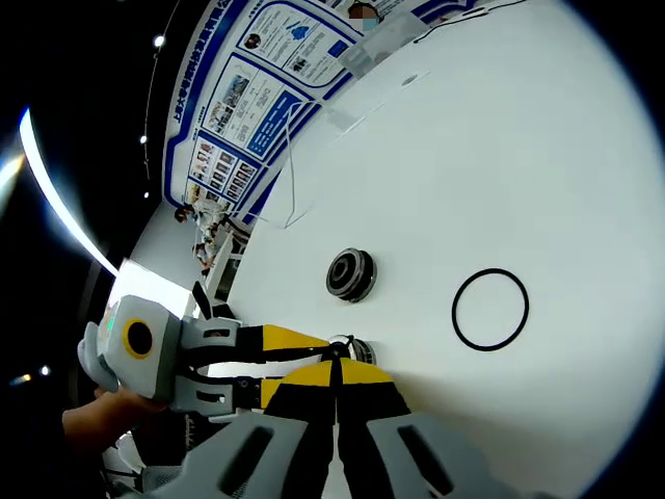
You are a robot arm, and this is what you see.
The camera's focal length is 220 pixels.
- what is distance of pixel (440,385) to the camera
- Around 92 mm.
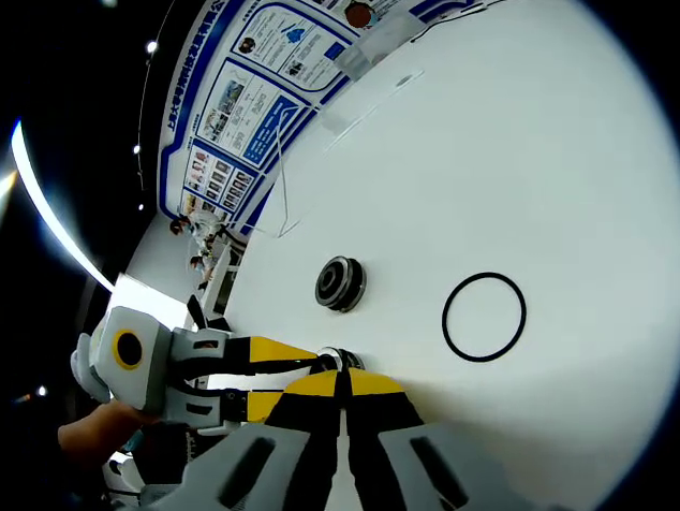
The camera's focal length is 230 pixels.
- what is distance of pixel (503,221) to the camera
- Around 98 mm.
